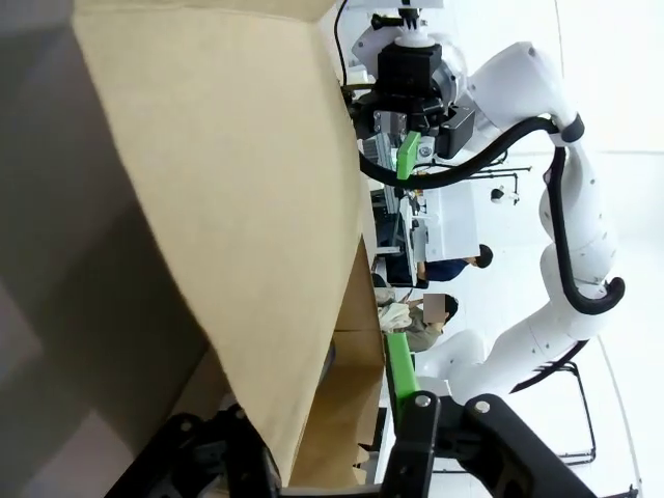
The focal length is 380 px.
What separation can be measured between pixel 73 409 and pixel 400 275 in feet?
9.079

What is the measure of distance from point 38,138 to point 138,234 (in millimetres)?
78

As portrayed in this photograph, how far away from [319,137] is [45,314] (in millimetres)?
186

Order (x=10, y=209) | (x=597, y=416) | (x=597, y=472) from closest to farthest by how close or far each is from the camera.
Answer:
(x=10, y=209), (x=597, y=472), (x=597, y=416)

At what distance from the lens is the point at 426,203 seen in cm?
261.0

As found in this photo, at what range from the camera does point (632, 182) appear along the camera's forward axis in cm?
312.2

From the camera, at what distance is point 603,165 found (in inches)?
125.37

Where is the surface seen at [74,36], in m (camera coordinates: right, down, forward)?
(-0.126, -0.106, 0.129)

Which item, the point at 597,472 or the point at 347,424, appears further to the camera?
the point at 597,472

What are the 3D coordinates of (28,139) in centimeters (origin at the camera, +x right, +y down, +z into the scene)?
(-12.7, -4.8, 11.5)

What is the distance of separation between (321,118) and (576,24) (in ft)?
12.516

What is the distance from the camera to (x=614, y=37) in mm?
2402

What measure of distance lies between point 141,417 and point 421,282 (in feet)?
9.400

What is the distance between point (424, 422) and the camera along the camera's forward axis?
95mm

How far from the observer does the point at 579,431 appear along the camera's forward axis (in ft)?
6.979

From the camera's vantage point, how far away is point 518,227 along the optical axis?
3.980 m

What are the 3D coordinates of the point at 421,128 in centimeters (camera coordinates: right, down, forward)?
(8.3, -11.8, 33.1)

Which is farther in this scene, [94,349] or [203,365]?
[203,365]

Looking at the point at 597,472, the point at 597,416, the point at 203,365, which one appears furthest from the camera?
the point at 597,416

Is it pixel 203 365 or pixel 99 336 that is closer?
pixel 99 336

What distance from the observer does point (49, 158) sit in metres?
0.127

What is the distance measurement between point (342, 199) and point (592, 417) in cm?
300.2

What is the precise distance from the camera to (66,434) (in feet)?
0.404
